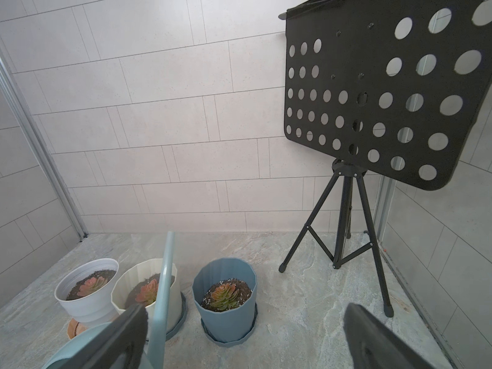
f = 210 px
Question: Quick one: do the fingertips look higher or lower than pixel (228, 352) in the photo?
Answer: Higher.

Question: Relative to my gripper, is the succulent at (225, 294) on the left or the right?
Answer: left

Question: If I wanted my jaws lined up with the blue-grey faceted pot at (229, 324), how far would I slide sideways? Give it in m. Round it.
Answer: left 0.03

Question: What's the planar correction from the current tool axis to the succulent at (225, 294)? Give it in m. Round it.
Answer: left 0.04, down 0.29

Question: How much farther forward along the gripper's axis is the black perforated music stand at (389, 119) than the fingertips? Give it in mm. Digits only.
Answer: 290

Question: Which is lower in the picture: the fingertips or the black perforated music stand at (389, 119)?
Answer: The fingertips.

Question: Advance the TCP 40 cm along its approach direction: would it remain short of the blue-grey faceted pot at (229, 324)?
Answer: No.

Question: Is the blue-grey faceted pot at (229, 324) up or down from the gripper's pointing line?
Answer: down

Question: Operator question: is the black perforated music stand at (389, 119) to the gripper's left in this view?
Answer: No.

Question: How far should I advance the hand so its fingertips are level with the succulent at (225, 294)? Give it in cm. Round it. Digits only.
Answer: 25

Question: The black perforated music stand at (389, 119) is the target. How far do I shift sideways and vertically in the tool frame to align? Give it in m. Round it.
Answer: right 0.23, up 0.04

